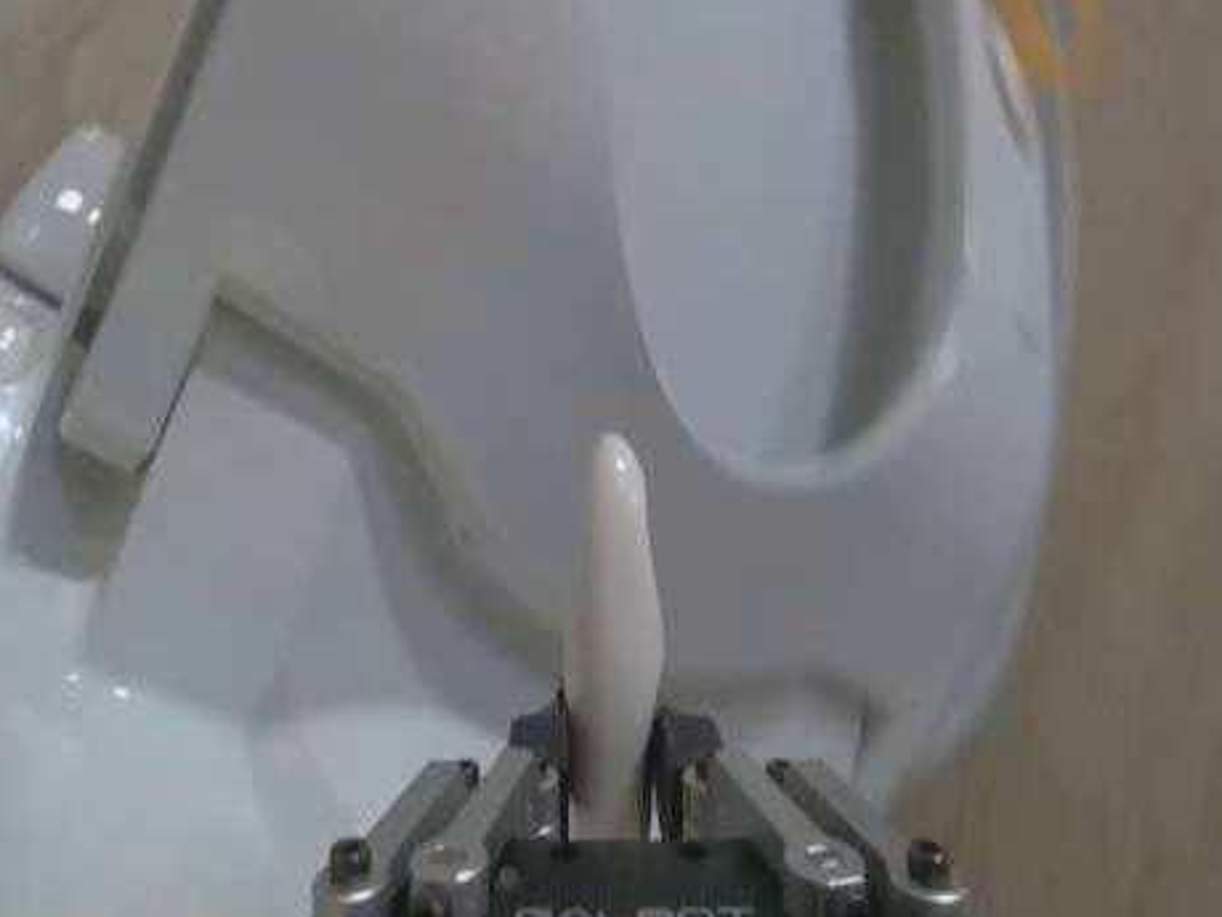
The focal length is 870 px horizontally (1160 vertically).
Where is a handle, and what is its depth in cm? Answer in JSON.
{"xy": [612, 578], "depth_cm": 17.5}
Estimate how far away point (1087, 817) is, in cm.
59.5
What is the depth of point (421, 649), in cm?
28.5
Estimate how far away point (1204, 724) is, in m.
0.562
